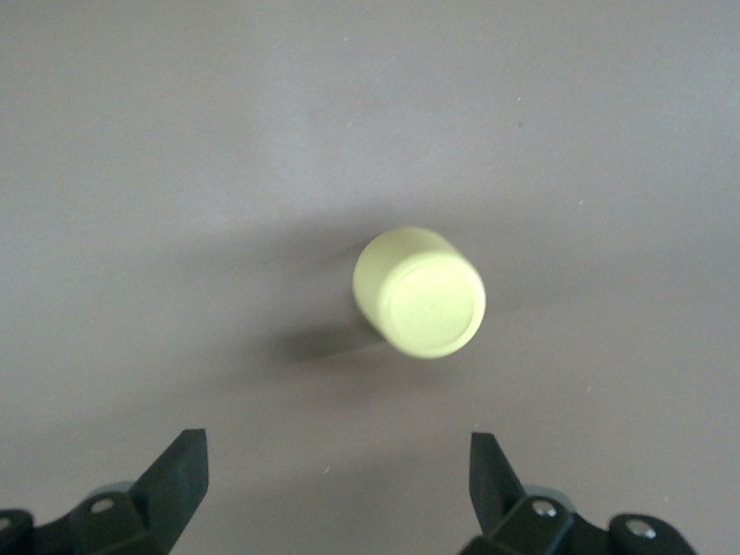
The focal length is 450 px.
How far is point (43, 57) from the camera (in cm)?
27.1
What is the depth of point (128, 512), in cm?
10.6
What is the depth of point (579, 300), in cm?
32.1
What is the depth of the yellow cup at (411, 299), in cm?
23.3
